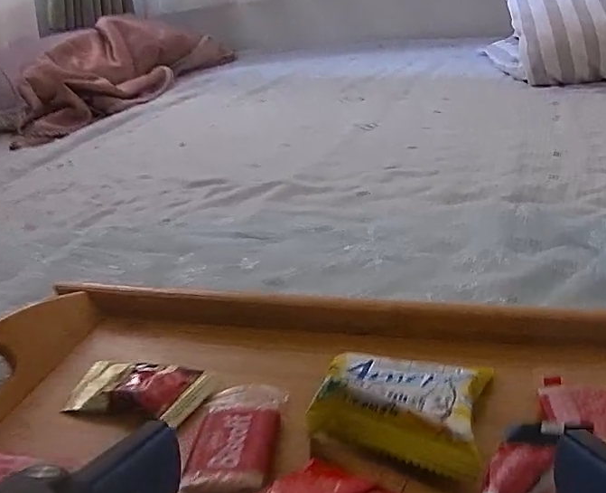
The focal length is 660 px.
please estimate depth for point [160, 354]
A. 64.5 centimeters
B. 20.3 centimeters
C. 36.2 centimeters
C. 36.2 centimeters
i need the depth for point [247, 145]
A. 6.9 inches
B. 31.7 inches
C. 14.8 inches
B. 31.7 inches
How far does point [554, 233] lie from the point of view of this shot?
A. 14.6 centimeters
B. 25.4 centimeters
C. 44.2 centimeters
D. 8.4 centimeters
C. 44.2 centimeters
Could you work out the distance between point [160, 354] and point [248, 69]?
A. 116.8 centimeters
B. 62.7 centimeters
A. 116.8 centimeters
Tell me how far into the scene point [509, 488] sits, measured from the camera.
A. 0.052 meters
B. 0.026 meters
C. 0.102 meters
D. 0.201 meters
D. 0.201 meters
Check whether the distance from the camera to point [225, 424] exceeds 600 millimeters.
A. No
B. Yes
A. No
